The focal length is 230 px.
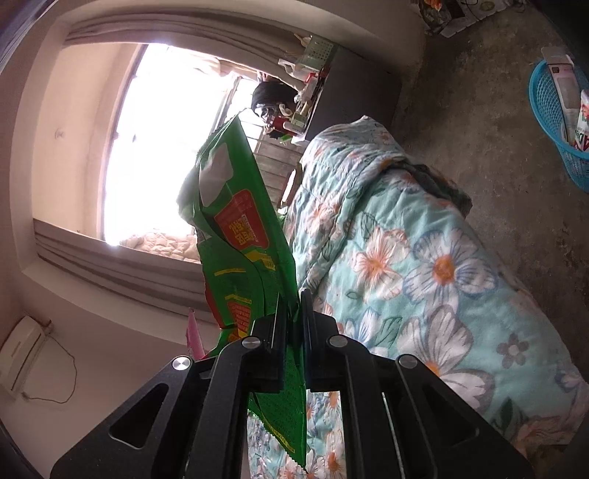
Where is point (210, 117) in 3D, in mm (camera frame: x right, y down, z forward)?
(-926, -1412, 2158)

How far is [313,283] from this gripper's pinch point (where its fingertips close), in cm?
15.6

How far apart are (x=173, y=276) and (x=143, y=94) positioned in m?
2.266

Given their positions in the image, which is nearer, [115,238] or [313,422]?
[313,422]

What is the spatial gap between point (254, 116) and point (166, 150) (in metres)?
1.116

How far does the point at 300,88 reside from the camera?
114.1cm

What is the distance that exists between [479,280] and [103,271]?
2.012 m

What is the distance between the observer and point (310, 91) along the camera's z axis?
3.240ft

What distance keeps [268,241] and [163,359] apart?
168.5cm

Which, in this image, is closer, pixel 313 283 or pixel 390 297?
pixel 390 297

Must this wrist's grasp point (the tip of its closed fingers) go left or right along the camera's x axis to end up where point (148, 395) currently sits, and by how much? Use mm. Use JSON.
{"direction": "left", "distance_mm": 45}

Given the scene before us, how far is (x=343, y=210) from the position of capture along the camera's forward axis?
24.8 centimetres

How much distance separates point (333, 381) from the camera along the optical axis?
2.71 inches

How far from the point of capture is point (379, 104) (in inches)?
37.90

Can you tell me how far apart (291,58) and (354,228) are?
1.217 meters

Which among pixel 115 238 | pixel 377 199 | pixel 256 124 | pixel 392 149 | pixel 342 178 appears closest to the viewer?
pixel 377 199

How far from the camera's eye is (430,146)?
2.386ft

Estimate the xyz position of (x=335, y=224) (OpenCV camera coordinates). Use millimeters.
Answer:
(51, -22, 264)

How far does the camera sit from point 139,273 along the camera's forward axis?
1.433 metres

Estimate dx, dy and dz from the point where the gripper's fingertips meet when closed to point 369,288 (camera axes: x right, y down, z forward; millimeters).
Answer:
(64, 1, 52)

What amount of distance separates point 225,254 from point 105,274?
1873 mm

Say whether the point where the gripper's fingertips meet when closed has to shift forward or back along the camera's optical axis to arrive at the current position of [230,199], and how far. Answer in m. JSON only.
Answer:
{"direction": "back", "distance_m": 0.020}

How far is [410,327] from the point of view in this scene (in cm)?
12.4

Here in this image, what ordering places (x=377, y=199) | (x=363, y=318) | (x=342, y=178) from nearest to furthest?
(x=363, y=318) < (x=377, y=199) < (x=342, y=178)

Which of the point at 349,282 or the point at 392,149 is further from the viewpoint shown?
the point at 392,149

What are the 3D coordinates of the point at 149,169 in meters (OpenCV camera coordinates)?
(-1.720, -0.890, 2.243)

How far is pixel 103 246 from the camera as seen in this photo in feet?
4.154
